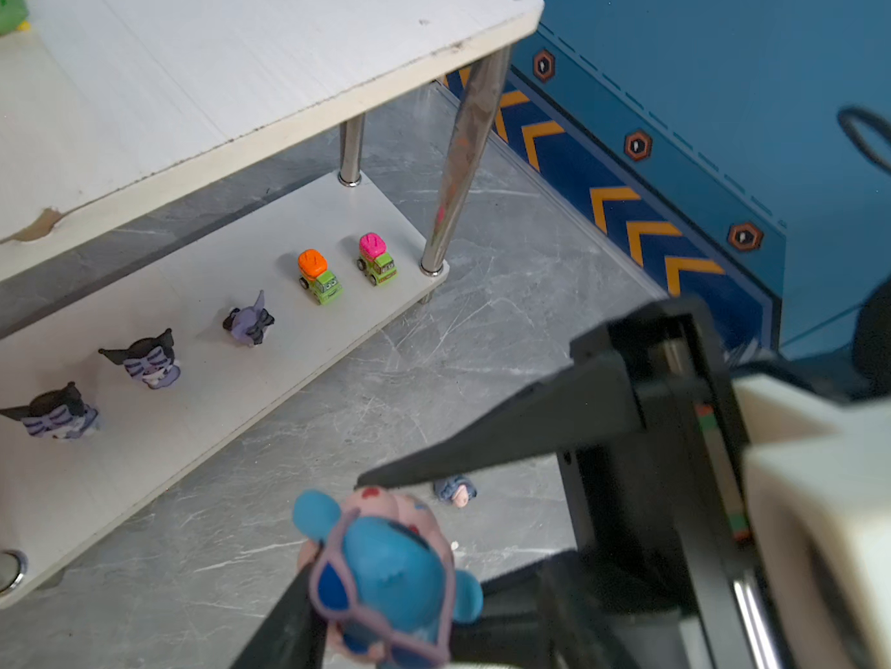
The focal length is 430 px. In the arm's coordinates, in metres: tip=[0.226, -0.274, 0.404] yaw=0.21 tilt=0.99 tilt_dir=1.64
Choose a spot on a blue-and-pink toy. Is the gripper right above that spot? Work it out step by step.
Blue-and-pink toy: pixel (387, 589)
Spot straight below the gripper: (354, 595)
Error right in the image ≈ -0.012 m, after correcting for the viewing angle (in raw pixels, the point is right of the landing spot)
Error up in the image ≈ -0.002 m
Image right, in the arm's axes = (cos(yaw), sin(yaw)) = (cos(0.21), sin(0.21)) = (0.978, 0.208)
Image up, in the arm's axes = (-sin(yaw), cos(yaw)) = (-0.208, 0.978)
Move = error right · image right + error up · image up = -0.012 · (0.978, 0.208) + (-0.002) · (-0.208, 0.978) = (-0.011, -0.004) m
Target = tip + move = (0.226, -0.274) + (-0.011, -0.004) = (0.215, -0.278) m
Length of the move = √((-0.011)² + (-0.004)²) = 0.012 m
Lined up (within 0.02 m)? 0.012 < 0.02, so yes
